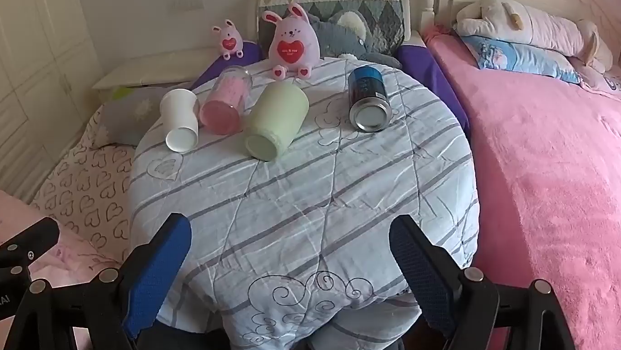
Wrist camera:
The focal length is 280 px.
Question: To spot the white paper cup at pixel (x=179, y=105) near the beginning of an edge-to-edge sweep of the photo, should the sweep begin at the right or left edge?
Answer: left

Question: Which way would you flick the white paper cup at pixel (x=179, y=105), right or left from the camera's view, to widen its gap to the pink rabbit plush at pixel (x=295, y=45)?
Answer: left

Question: In a nearest-first ordering of the pale green cup at pixel (x=277, y=115) and the pink rabbit plush by distance from the camera, would placing the pink rabbit plush second be correct or wrong?
Answer: correct

Question: If this photo were flipped upside down, would the pink rabbit plush appear below the pale green cup at pixel (x=277, y=115)?
Answer: yes

